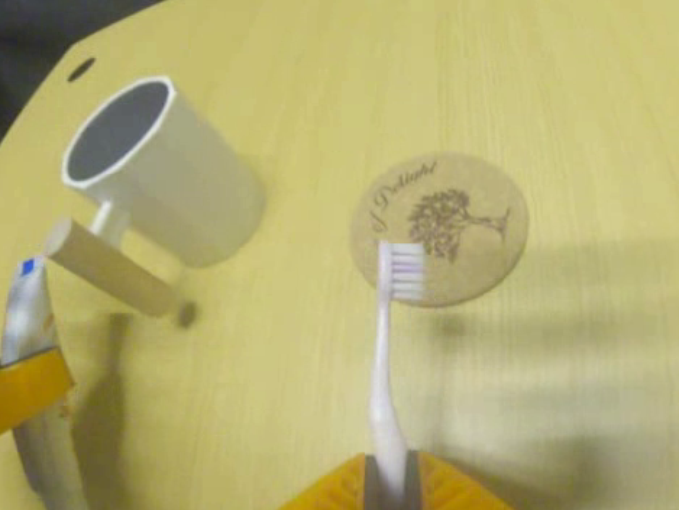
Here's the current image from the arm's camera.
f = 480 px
* **camera-to-point at (261,90) distance (mm):** 316
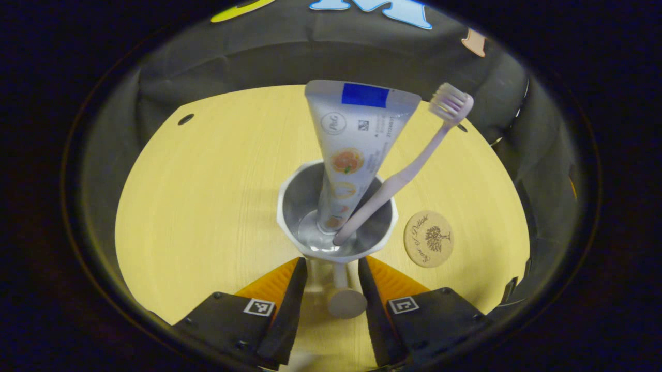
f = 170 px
* **camera-to-point at (432,262) distance (mm):** 183
